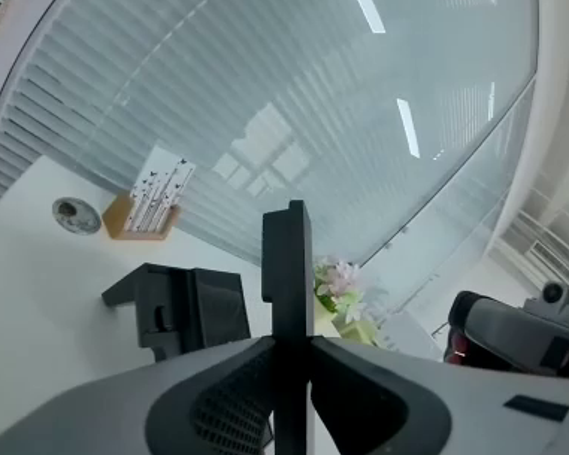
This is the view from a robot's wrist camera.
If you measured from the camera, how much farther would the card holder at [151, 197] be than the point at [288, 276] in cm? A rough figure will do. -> 18 cm
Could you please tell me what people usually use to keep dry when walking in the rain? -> An umbrella or a raincoat.
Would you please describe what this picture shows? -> A tilted wide-angle view shows a white table by a glass wall with blinds, holding a wooden holder with white cards, a round metallic-looking item, a black device and some pink flowers, with dark gripper parts in the foreground.
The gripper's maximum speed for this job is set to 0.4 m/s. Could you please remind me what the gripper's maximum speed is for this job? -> The gripper's maximum speed for this job is 0.4 m/s.
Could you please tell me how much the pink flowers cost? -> I'm sorry, but the price of the flowers can't be told from a photo.
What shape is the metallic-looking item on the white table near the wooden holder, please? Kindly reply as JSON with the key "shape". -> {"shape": "round"}
